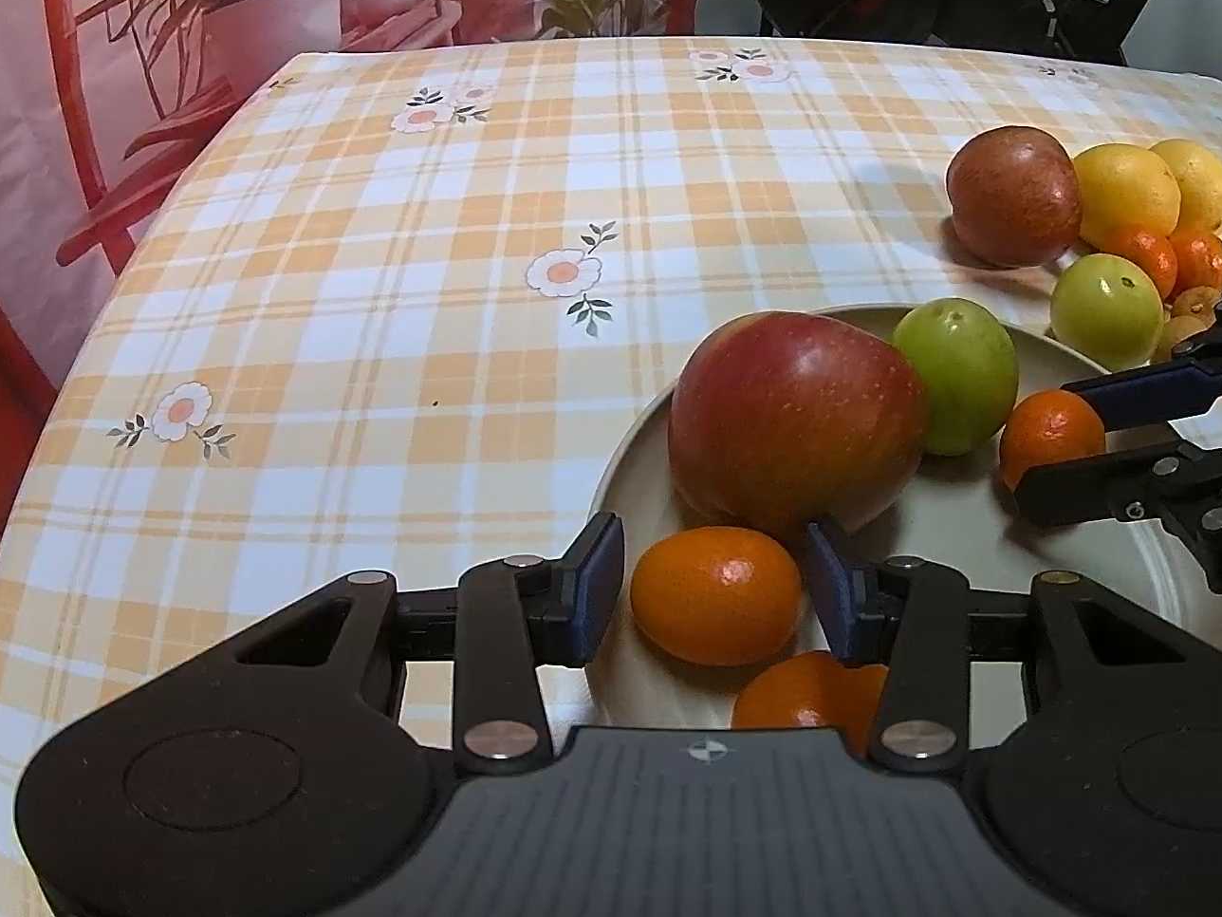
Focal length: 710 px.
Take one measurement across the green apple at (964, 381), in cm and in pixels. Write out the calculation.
Actual span ≈ 4.6 cm
Opposite edges: (938, 299), (984, 444)
Span in the image = sqrt((984 - 938)^2 + (444 - 299)^2) = 152 px
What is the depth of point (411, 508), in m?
0.204
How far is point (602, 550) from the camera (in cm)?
12.8
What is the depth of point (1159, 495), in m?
0.145
